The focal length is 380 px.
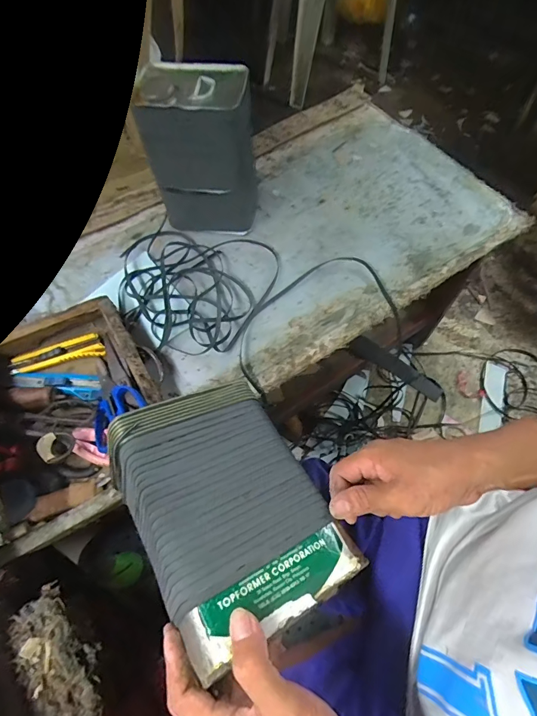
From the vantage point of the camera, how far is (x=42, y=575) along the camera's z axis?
2.363 ft

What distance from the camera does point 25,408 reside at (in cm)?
51.8

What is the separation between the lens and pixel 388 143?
0.810 metres

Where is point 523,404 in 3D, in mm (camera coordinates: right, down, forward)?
(705, 128, 1062)

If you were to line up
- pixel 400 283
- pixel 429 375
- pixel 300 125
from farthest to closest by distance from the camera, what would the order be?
pixel 429 375, pixel 300 125, pixel 400 283

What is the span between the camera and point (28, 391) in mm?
532

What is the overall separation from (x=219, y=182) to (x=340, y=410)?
66.8cm

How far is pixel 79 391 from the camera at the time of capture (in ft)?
1.835

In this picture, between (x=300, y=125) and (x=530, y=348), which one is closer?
(x=300, y=125)

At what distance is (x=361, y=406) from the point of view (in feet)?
3.471

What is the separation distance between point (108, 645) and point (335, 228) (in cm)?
85.3

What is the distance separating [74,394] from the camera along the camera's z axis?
1.830ft

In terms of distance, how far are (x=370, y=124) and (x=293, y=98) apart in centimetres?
86.7

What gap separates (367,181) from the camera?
788 mm

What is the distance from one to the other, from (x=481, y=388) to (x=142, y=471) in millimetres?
1025

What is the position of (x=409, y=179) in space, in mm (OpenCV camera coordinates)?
(286, -362, 778)

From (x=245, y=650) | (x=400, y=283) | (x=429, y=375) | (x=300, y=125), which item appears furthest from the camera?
(x=429, y=375)

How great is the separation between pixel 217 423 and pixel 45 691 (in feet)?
0.978

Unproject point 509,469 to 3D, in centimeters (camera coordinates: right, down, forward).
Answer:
(20.8, 9.6, 33.0)

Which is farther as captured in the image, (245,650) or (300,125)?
(300,125)

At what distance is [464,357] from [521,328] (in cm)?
21.0

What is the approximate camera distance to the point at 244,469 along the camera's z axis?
0.362 metres

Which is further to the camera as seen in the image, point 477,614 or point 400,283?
point 400,283
